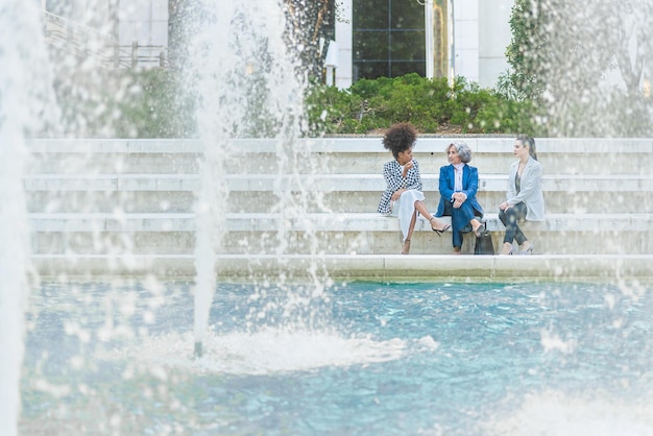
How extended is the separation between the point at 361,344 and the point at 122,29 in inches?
1276

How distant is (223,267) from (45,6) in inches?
1130

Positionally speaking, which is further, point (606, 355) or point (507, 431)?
point (606, 355)

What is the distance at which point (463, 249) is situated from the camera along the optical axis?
1772 centimetres

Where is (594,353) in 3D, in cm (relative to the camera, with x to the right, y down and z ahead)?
(165, 83, 1006)

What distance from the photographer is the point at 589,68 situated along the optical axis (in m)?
31.0

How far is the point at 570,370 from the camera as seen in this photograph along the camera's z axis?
9235 mm

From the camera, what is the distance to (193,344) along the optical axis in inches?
407

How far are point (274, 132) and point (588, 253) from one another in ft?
27.5

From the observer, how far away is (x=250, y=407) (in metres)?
7.84

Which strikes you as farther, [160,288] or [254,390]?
[160,288]

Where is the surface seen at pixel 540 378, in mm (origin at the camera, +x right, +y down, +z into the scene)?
(1171, 874, 8915)

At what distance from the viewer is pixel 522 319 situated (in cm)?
1197

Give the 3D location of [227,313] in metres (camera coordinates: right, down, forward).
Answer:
(-0.75, 0.72, 12.40)

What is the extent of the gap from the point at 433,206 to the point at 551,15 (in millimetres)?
13396

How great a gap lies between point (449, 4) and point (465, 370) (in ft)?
82.6

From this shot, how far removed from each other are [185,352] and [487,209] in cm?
986

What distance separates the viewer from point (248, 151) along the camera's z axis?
841 inches

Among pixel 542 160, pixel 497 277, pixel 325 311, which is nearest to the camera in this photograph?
pixel 325 311

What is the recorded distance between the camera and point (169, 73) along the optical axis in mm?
28896

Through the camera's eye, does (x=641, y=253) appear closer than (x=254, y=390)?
No

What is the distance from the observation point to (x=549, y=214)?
18694mm

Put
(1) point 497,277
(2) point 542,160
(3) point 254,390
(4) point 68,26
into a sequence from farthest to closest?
(4) point 68,26 > (2) point 542,160 > (1) point 497,277 > (3) point 254,390
